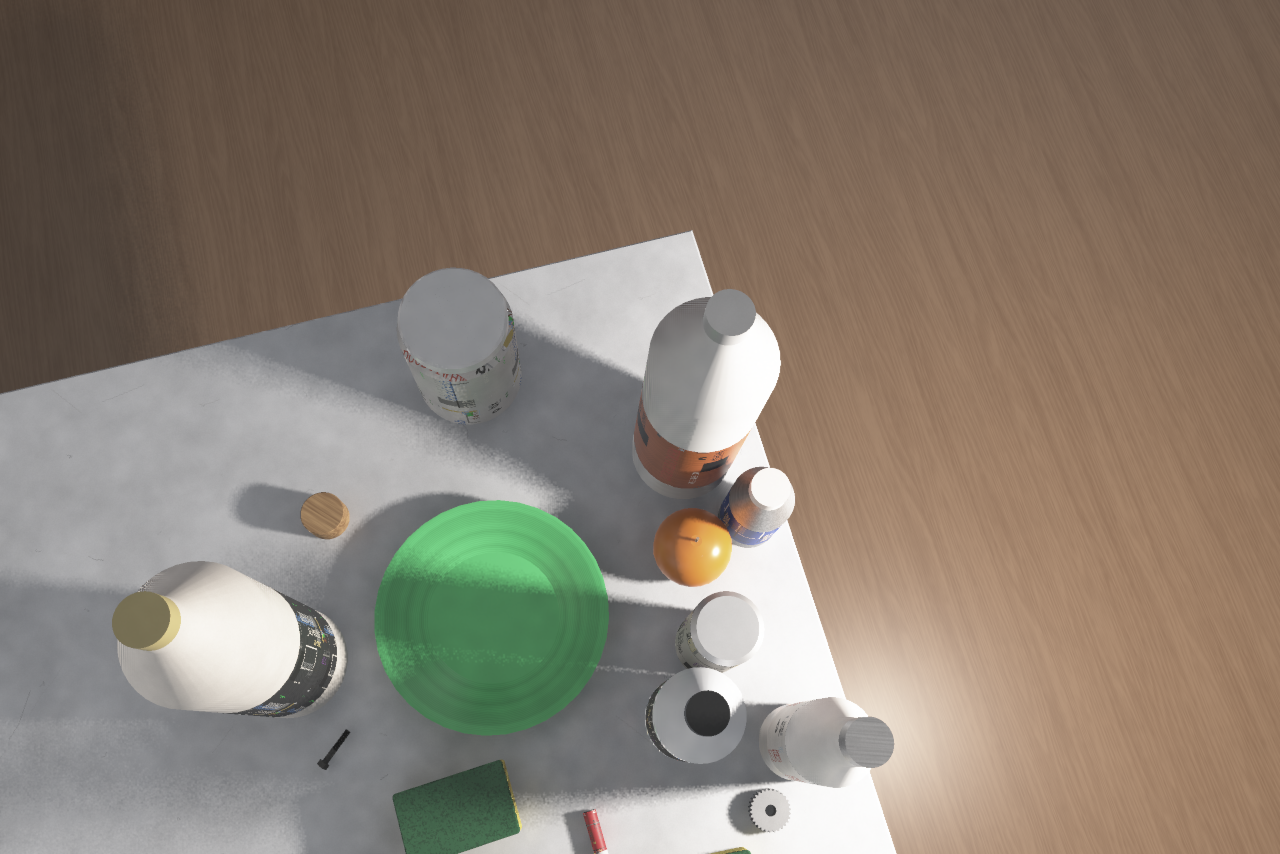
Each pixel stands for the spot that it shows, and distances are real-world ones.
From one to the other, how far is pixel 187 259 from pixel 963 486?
4.024 ft

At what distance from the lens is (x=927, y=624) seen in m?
1.532

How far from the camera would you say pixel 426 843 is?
2.607ft

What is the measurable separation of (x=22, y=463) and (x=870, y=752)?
2.373 ft

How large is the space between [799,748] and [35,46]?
169.1 centimetres

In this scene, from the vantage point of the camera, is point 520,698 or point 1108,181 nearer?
point 520,698

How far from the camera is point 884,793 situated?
1.463 meters

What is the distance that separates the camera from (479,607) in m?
0.877

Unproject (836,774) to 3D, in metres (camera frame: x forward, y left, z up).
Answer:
(0.703, -0.130, -0.229)

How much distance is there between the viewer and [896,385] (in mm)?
1634

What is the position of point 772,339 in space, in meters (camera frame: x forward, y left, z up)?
(0.701, -0.087, 0.058)

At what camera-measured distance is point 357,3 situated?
1.774 m

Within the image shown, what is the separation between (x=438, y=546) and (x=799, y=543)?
2.584 feet

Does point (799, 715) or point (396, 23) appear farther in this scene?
point (396, 23)

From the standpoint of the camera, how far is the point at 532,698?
850mm

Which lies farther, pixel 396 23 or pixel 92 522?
pixel 396 23

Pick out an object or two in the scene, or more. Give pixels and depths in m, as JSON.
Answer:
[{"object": "bottle", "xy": [757, 506], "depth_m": 0.809}]

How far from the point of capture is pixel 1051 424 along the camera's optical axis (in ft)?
5.346
